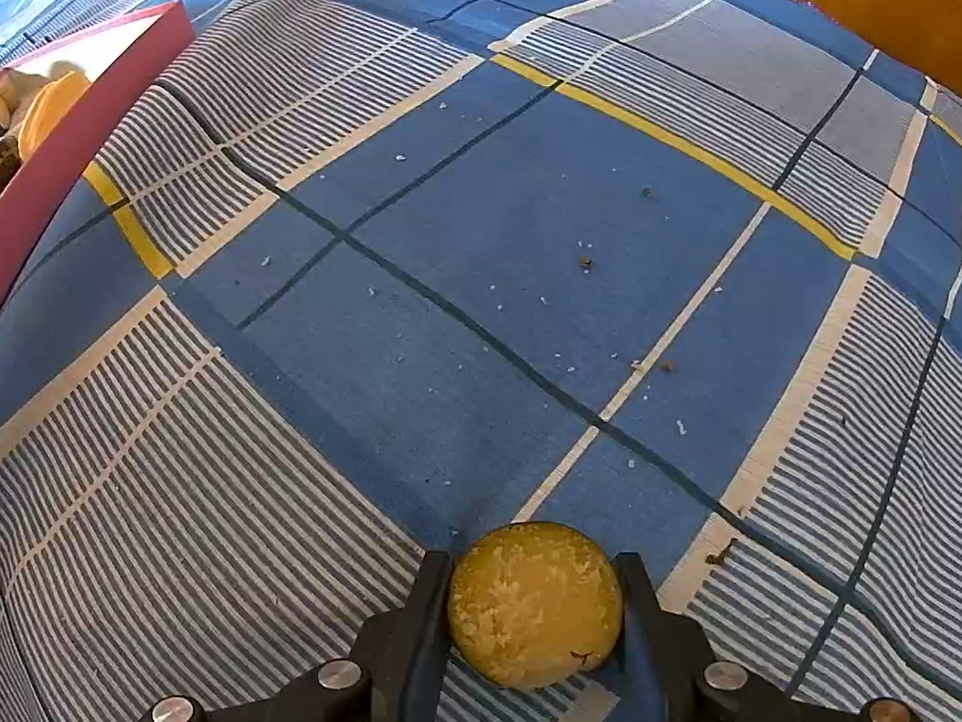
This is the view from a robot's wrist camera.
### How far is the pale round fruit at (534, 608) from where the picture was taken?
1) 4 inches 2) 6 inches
1

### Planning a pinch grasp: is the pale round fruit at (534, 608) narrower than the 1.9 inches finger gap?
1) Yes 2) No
1

